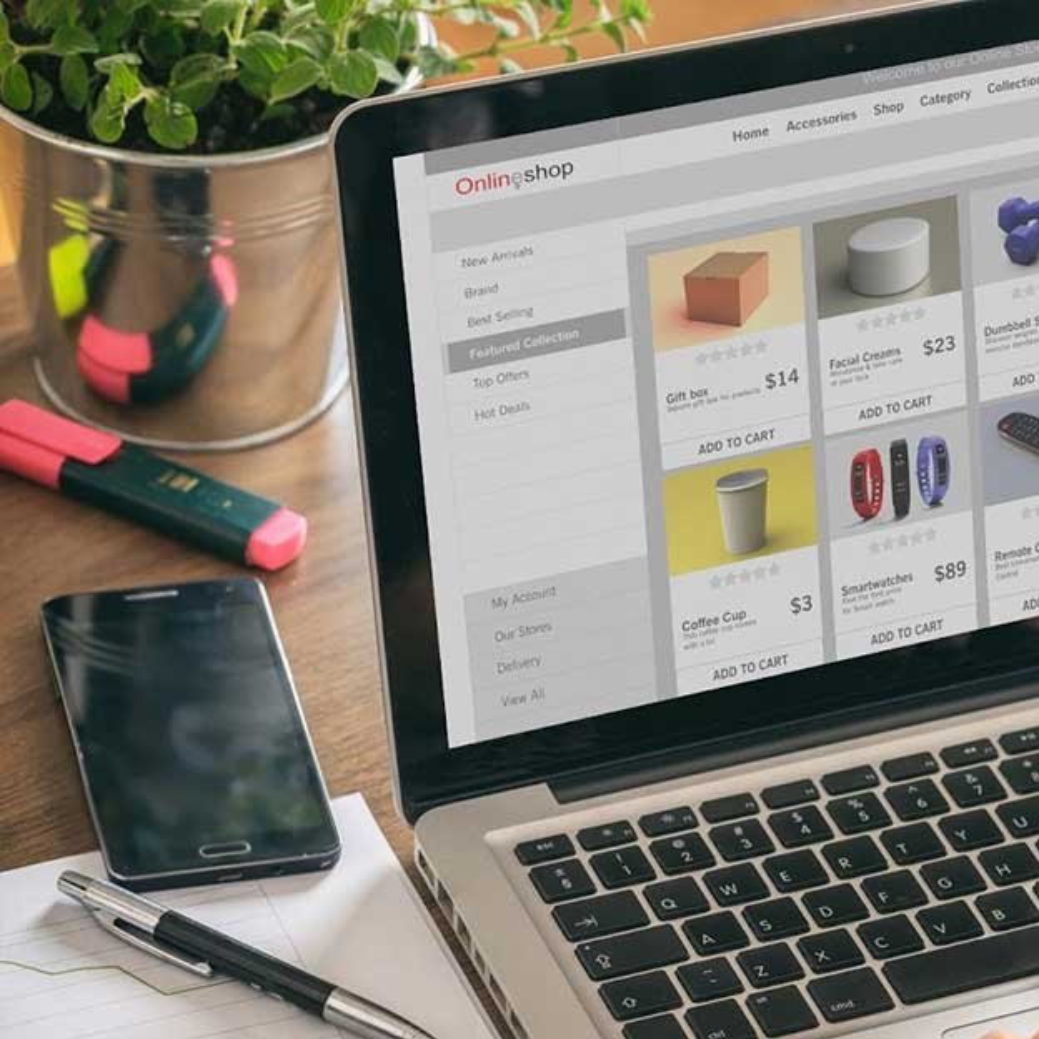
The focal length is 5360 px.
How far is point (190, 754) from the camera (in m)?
1.62
